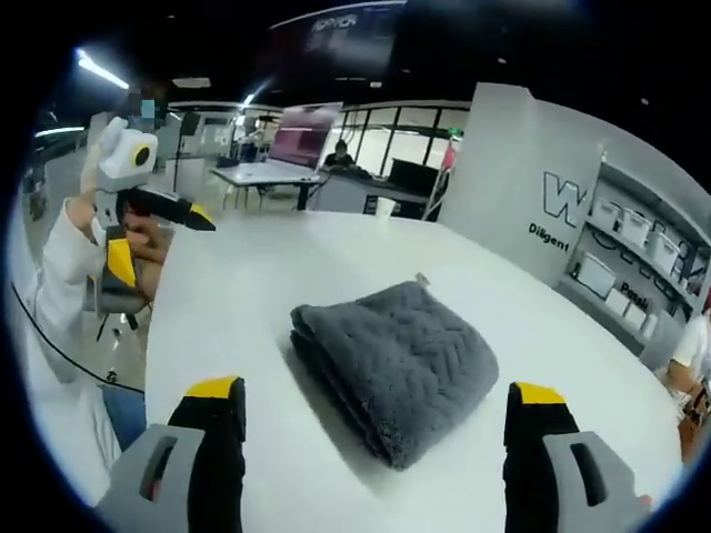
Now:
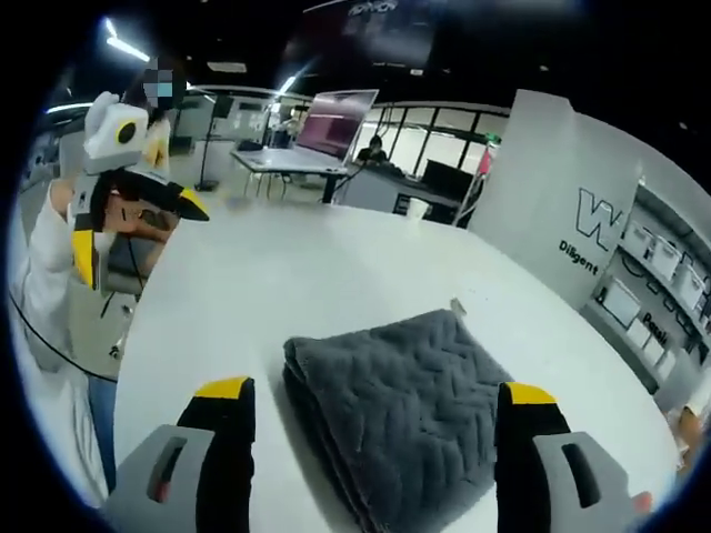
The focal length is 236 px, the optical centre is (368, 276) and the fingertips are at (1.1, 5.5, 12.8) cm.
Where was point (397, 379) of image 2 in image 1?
[380, 330]
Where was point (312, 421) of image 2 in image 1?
[319, 367]
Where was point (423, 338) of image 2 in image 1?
[396, 303]
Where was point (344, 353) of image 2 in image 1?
[339, 315]
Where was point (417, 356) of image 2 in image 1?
[392, 315]
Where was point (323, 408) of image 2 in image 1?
[329, 351]
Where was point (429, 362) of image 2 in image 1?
[401, 318]
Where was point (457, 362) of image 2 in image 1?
[425, 317]
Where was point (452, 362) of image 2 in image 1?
[421, 317]
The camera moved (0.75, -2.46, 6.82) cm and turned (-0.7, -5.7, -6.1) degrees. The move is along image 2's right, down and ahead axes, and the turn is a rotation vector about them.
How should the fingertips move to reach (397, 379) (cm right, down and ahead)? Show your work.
Match in image 1: (380, 330)
Lens distortion: too large to triangulate
Estimated depth ~ 16.9 cm
Right of the camera ~ 2.2 cm
Down from the camera ~ 8.0 cm
From the fingertips = (right, down, depth) - fingertips = (2.2, 8.0, 16.9) - (1.1, 5.5, 12.8) = (1.1, 2.5, 4.1) cm
Is that point where the fingertips would close? no
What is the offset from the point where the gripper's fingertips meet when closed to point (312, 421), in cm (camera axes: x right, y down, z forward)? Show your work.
Match in image 1: (319, 367)
Lens distortion: too large to triangulate
Estimated depth ~ 15.2 cm
Right of the camera ~ -4.3 cm
Down from the camera ~ 11.1 cm
From the fingertips = (right, down, depth) - fingertips = (-4.3, 11.1, 15.2) - (1.1, 5.5, 12.8) = (-5.4, 5.6, 2.4) cm
Is that point where the fingertips would close? no
